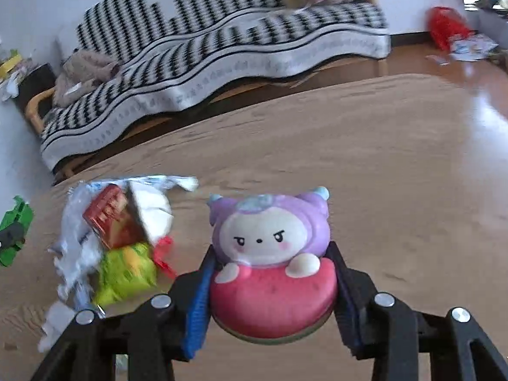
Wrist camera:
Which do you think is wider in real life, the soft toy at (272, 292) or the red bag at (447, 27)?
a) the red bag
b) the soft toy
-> a)
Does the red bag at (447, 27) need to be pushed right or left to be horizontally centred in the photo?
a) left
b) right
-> a)
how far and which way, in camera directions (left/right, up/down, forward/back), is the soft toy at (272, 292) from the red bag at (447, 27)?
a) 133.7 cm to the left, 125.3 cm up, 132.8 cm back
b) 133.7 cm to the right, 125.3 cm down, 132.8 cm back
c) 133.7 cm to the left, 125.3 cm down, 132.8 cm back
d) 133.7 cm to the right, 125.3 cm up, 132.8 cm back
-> c)
